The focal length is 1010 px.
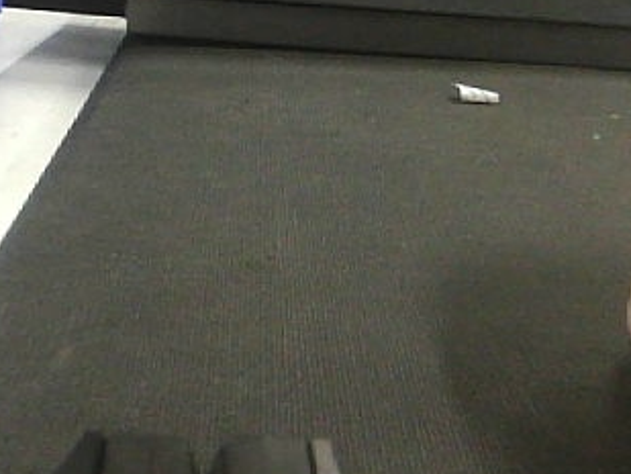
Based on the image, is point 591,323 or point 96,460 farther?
point 591,323

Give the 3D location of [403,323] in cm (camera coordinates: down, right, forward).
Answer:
(4.2, 4.2, 49.4)

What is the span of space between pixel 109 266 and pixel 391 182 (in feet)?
0.779

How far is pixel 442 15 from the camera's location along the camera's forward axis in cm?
103.5

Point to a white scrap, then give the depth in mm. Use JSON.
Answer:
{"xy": [478, 97], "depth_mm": 896}

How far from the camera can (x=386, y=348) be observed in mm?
468

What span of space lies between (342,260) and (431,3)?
54.7 cm

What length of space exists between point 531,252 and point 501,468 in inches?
8.77

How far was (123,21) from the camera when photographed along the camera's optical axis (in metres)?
1.072

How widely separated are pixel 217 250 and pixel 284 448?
43.8 cm

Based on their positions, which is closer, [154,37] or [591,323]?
[591,323]

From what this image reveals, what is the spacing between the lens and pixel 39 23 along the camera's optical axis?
3.373 ft

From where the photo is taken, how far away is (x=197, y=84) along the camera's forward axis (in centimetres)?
87.6

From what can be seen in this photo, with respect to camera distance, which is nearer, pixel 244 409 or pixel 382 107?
pixel 244 409

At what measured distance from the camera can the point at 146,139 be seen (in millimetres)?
729

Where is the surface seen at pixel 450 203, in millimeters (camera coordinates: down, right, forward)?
(-21, 84, 658)

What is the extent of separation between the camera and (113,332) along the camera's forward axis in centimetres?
44.4

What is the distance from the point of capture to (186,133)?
29.50 inches
